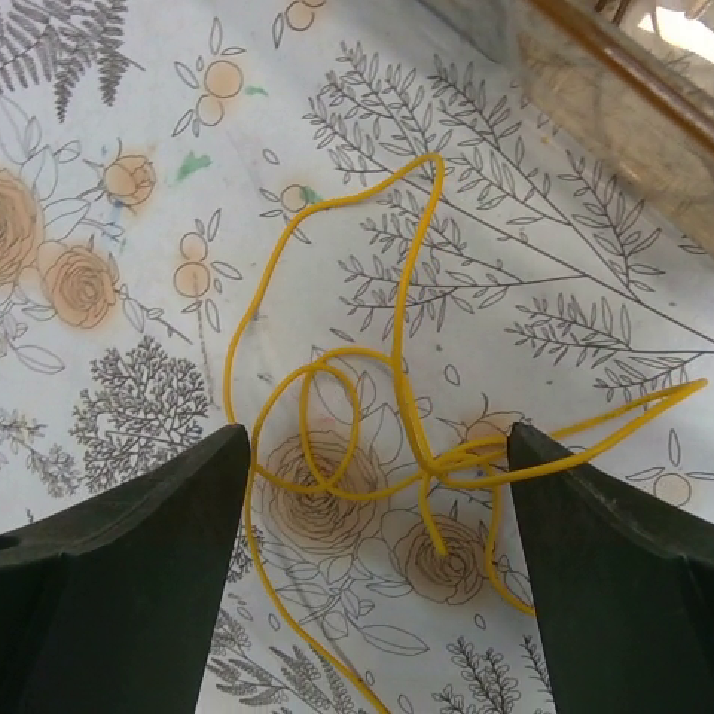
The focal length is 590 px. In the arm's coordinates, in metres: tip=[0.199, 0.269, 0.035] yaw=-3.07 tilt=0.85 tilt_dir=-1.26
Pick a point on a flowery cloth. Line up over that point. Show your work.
Flowery cloth: at (116, 155)
Where the gripper would land: (397, 426)
Error right in the picture ≈ -0.092 m
Error up in the picture ≈ 0.084 m
Picture right, in the arm's axes = (cos(yaw), sin(yaw)) = (cos(-3.07), sin(-3.07)) = (-0.997, -0.072)
Picture up, in the arm's axes = (-sin(yaw), cos(yaw)) = (0.072, -0.997)
Move = error right × picture right + error up × picture up = -0.092 × (-0.997, -0.072) + 0.084 × (0.072, -0.997) = (0.098, -0.077) m
Target = tip + move = (0.199, 0.269) + (0.098, -0.077) = (0.297, 0.192) m
Distance to move = √(0.098² + (-0.077)²) = 0.125 m
Lined up before the move (within 0.02 m)? 0.125 ≥ 0.02, so no
